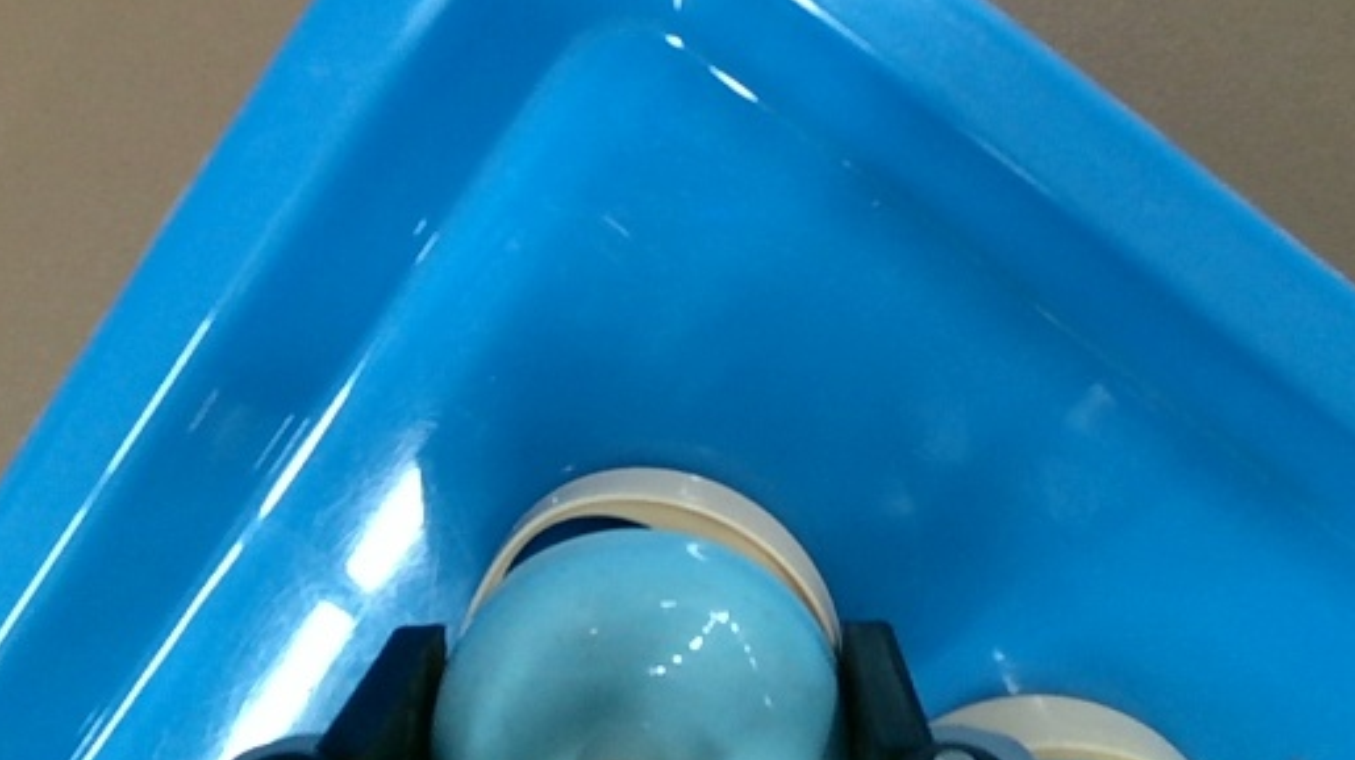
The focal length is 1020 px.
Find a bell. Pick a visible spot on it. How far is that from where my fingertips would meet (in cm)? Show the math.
Where the fingertips would meet: at (640, 666), depth ≈ 16.4 cm
Bell: at (638, 716), depth ≈ 12.2 cm
Ahead = object depth - fingertip depth = 12.2 - 16.4 = -4.2 cm
Right of the fingertips ≈ 0.2 cm
Down from the fingertips ≈ -0.9 cm
Straight-line distance = √(ahead² + right² + down²) = √((-4.2)² + 0.2² + (-0.9)²) = 4.3 cm
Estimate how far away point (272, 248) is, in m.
0.130
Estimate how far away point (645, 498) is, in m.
0.151
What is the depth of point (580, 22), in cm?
15.0
